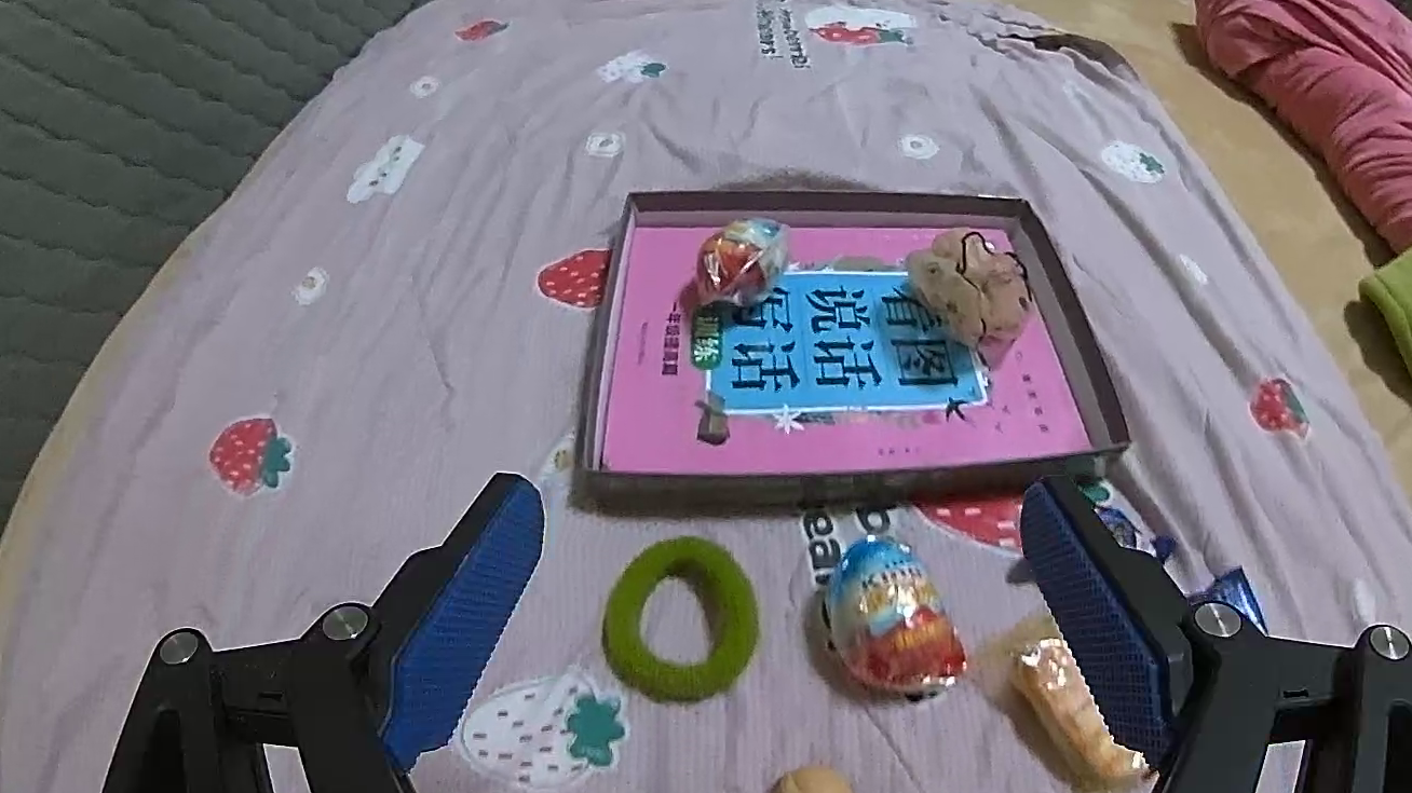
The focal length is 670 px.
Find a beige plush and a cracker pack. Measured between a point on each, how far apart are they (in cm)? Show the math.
Beige plush: pixel (967, 289), depth: about 41.1 cm
Cracker pack: pixel (1075, 710), depth: about 23.2 cm
Offset in the image plane: about 18.7 cm
Depth offset = 41.1 - 23.2 = 17.9 cm
Total distance = sqrt(offset in the image plane^2 + depth offset^2) = sqrt(18.7^2 + 17.9^2) = 25.9 cm
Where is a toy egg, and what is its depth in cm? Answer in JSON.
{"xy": [741, 257], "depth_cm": 41.0}
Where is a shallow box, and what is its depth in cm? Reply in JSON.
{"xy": [1086, 365], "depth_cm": 40.3}
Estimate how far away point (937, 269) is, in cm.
41.8
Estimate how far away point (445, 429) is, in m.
0.350
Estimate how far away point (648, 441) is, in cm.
36.6
